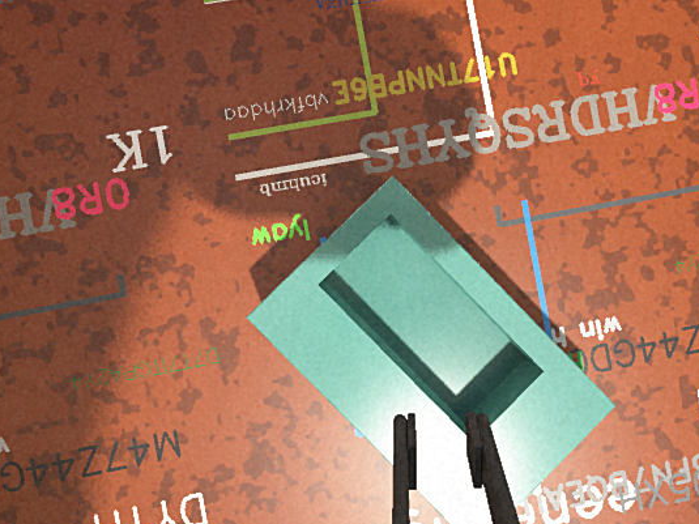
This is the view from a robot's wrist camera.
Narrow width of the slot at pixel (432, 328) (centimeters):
3.9
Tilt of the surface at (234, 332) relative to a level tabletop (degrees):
0
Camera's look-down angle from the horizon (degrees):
87
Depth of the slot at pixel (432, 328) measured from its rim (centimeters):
2.9
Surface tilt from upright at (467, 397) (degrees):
90
